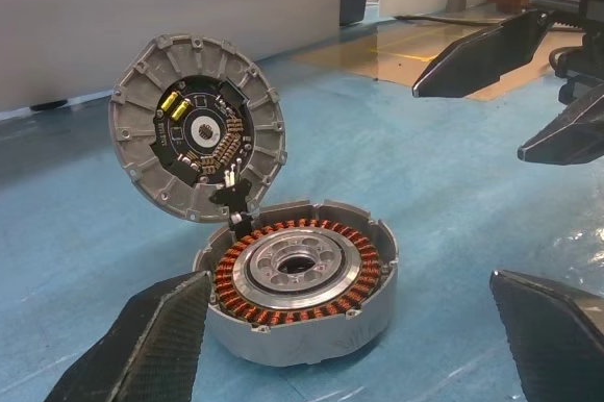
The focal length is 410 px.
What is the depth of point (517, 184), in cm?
28.6
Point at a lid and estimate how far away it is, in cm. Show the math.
Pixel: (196, 120)
Opposite edges: (124, 72), (271, 182)
Apparent size = √((271 - 124)² + (182 - 72)²) = 184 px
Physical size ≈ 8.7 cm
Distance = focal length · physical size / apparent size = 410 · 8.7 / 184 = 19.4 cm
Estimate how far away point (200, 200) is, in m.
0.21
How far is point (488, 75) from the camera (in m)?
0.20
